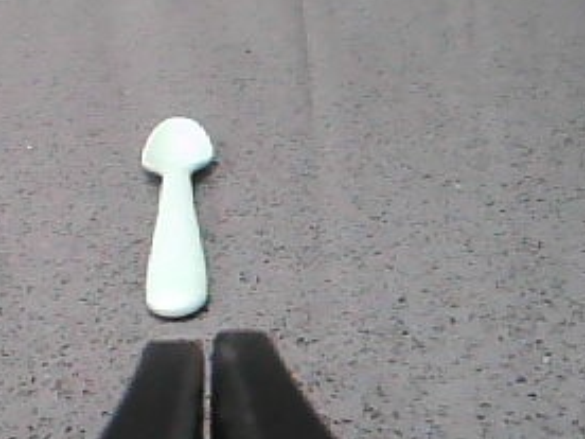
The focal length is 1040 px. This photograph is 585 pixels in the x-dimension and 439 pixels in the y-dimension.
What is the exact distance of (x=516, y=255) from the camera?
38.7 cm

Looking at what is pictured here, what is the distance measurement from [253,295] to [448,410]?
0.287 ft

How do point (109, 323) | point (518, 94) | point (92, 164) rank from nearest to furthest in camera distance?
point (109, 323) < point (92, 164) < point (518, 94)

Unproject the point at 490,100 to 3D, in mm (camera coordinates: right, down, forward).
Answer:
(97, -59, 525)

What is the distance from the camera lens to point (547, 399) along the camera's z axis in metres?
0.312

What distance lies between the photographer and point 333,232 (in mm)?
410

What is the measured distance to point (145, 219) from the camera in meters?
0.429

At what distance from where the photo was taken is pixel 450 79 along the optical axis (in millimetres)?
555

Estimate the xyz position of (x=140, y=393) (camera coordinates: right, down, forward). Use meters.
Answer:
(-0.015, 0.017, 0.102)

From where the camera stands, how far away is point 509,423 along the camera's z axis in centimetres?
30.4

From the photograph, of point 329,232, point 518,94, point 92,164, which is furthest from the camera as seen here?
point 518,94

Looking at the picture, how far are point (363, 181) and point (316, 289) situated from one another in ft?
0.293

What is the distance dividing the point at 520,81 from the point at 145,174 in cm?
20.3

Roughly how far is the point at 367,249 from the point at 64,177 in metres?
0.155

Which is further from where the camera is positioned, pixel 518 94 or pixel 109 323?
pixel 518 94

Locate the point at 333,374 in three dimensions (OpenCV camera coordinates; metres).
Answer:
(0.012, 0.047, 0.327)

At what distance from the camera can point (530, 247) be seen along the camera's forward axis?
39.1 centimetres

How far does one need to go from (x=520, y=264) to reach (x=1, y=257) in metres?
0.195

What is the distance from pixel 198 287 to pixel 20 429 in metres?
0.084

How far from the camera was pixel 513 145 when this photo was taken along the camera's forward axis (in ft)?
1.556

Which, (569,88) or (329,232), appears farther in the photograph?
(569,88)

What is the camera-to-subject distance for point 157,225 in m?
0.403
